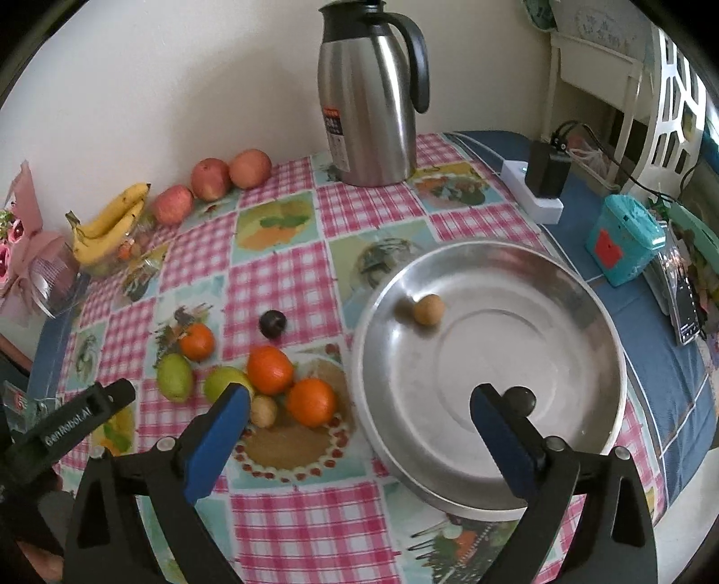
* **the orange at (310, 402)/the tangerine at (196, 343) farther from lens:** the tangerine
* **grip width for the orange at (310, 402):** 0.04 m
